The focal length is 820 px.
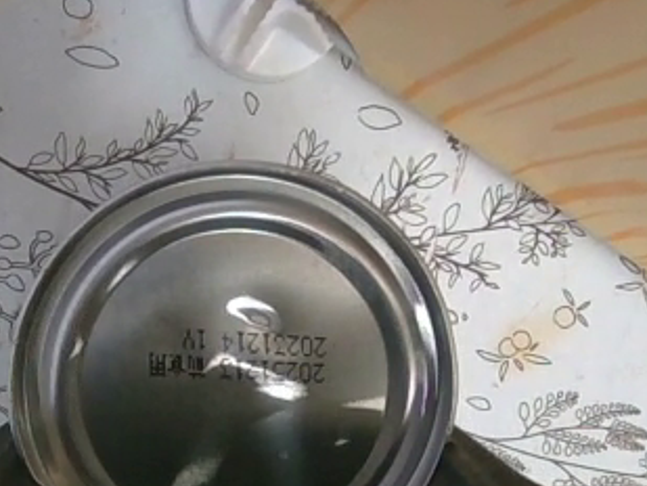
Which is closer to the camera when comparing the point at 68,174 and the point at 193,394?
the point at 193,394

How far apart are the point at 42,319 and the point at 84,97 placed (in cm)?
8.3

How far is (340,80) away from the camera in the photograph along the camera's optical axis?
194 mm

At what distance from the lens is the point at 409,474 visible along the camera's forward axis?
119 mm

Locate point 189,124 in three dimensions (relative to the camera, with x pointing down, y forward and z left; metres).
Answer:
(-0.026, 0.185, 0.031)

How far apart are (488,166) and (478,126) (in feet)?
0.074

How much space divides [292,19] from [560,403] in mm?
115

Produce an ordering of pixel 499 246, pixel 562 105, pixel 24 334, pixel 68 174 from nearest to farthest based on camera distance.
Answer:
pixel 24 334, pixel 562 105, pixel 68 174, pixel 499 246

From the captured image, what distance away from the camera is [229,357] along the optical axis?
11.5 cm

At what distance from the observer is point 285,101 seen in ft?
0.626

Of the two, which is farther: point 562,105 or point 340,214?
point 562,105

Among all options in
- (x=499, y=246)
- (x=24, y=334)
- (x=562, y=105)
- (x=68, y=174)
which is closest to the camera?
(x=24, y=334)

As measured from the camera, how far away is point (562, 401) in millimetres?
210

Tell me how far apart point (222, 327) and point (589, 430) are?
133 mm

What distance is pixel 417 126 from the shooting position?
199 millimetres

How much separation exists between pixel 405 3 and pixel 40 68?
0.267 ft

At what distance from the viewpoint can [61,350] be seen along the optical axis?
0.360ft

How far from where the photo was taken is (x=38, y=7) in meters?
0.177

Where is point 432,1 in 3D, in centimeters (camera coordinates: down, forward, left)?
(-4.0, 14.2, -1.8)

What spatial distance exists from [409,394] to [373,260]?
0.80 inches

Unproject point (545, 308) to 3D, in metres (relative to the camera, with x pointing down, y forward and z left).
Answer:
(0.017, 0.208, -0.055)

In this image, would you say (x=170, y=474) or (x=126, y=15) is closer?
(x=170, y=474)

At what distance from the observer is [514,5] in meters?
0.129
